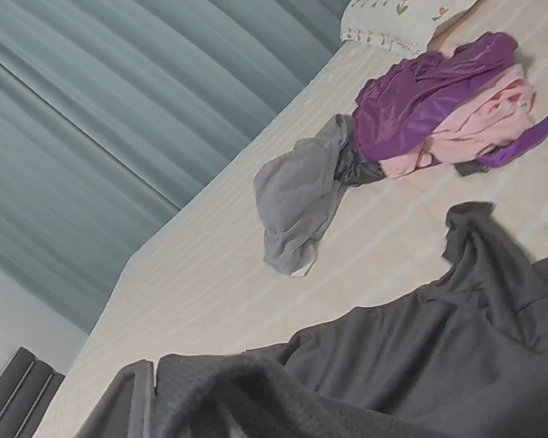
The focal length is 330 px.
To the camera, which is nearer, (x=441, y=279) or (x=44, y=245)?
(x=441, y=279)

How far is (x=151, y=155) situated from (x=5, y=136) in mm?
1002

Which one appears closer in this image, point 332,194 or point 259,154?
point 332,194

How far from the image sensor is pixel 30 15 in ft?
3.995

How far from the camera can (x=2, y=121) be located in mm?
1494

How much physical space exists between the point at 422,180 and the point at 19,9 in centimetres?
197.4

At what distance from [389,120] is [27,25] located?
1.847m

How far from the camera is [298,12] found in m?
1.418

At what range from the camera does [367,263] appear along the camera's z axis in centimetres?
46.9

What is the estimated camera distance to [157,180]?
1793 mm

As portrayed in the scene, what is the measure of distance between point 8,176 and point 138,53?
1270 millimetres

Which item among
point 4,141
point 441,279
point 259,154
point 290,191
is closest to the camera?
point 441,279

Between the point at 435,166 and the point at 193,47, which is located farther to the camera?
the point at 193,47

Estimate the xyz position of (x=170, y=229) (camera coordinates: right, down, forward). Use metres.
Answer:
(-0.466, 0.050, 1.462)

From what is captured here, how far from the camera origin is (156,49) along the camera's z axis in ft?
4.668

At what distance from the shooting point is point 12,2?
3.788 feet

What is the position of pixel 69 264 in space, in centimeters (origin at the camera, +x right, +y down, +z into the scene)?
(-148.1, 37.0, 210.7)

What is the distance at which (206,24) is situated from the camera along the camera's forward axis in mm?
1395

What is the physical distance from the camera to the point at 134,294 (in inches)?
46.04

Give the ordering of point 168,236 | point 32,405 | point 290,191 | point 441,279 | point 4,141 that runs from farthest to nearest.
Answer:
point 32,405, point 4,141, point 168,236, point 290,191, point 441,279

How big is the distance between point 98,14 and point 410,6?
1.419 metres

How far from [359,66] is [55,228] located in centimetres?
208.2

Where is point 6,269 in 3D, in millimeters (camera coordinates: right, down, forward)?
(-2174, 483, 2127)
